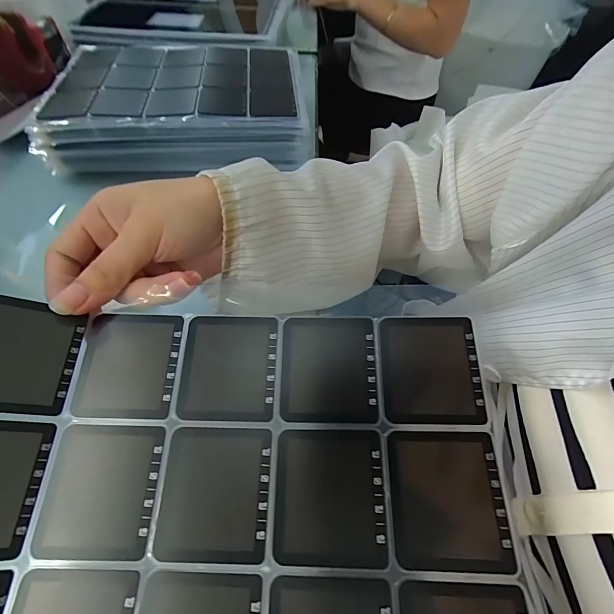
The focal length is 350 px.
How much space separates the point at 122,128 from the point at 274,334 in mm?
302

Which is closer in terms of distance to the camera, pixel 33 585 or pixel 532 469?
pixel 33 585

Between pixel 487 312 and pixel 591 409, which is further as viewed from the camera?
pixel 487 312

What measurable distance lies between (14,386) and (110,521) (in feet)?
0.26

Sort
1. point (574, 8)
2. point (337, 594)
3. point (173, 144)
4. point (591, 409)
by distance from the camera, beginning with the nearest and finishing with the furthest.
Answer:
point (337, 594), point (591, 409), point (173, 144), point (574, 8)

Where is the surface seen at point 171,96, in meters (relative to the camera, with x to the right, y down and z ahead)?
(-0.153, -0.238, 0.401)

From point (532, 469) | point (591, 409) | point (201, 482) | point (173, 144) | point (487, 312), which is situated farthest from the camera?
point (173, 144)

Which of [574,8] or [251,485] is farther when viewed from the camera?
[574,8]

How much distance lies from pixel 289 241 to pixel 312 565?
18.0 cm

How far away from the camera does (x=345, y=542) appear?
156 millimetres

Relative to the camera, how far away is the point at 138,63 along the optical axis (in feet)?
1.43

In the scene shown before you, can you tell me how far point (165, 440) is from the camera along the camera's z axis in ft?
0.58

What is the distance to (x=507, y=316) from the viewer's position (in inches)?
10.87

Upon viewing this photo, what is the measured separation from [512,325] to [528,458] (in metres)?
0.09

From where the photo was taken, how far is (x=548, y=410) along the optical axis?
0.23 metres

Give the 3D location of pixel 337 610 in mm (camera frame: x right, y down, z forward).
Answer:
(13, 124, 145)

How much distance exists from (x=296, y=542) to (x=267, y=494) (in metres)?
0.02

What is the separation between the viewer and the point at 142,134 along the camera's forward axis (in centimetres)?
35.9

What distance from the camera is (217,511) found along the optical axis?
0.16 meters

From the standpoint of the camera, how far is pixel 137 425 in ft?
0.58

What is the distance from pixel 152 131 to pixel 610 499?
455 mm

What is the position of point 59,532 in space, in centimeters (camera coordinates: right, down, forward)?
(-11.0, 10.0, 15.8)

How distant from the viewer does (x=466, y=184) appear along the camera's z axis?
287 mm
